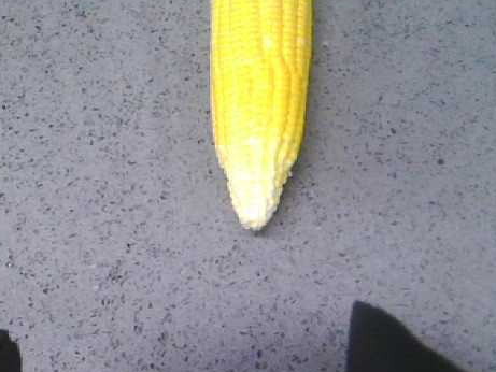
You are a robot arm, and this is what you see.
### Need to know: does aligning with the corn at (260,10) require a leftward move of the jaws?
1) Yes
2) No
2) No

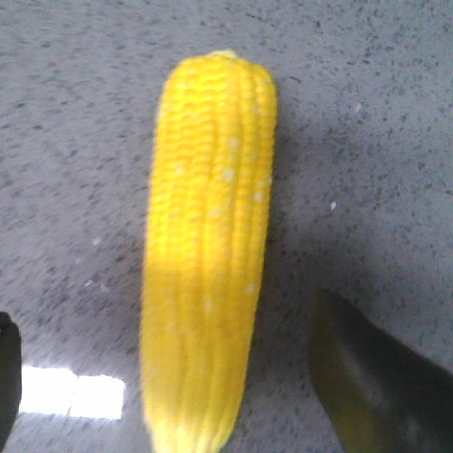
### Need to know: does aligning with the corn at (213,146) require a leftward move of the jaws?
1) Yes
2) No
2) No

